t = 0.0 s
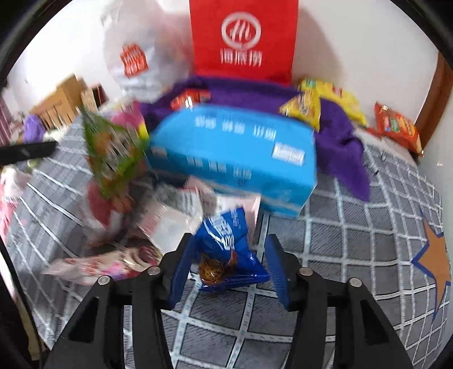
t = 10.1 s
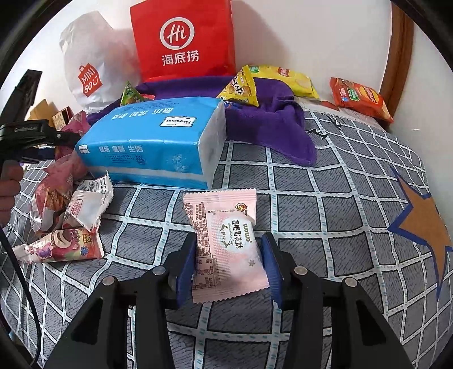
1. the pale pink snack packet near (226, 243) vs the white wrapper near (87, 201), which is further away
The white wrapper
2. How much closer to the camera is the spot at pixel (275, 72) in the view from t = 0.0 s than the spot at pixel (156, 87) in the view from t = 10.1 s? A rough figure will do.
5 centimeters
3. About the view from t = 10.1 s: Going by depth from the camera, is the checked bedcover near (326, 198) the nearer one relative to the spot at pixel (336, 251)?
Nope
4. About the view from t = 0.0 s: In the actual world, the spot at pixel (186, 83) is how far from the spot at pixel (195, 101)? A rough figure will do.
8 centimeters
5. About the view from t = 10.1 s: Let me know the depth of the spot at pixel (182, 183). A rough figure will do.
15 centimeters
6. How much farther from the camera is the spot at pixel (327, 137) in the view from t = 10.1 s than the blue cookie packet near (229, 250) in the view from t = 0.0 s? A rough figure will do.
9 centimeters
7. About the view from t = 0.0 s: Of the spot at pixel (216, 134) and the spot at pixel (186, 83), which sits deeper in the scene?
The spot at pixel (186, 83)
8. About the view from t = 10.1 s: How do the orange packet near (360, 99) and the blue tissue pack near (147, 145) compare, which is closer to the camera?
The blue tissue pack
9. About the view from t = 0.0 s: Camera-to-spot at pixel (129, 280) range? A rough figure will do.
7 centimeters
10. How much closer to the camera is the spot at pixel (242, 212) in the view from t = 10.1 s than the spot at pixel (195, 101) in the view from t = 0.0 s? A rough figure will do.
16 centimeters
